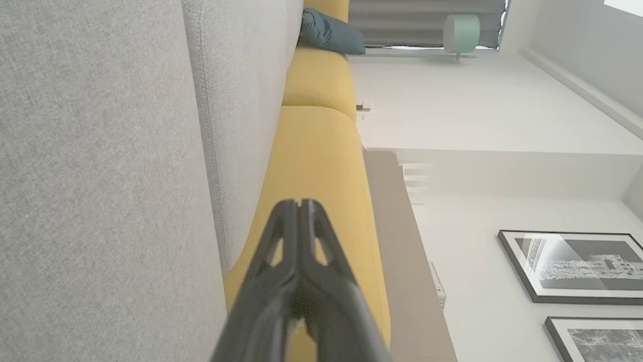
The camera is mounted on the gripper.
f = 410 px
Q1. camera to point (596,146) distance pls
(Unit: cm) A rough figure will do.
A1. 222 cm

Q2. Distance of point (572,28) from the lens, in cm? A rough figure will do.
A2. 321 cm

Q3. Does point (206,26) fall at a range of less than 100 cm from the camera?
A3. Yes

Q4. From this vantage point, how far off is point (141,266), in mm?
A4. 274 mm

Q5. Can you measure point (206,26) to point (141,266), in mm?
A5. 416 mm

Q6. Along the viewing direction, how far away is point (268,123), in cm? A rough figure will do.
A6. 102 cm

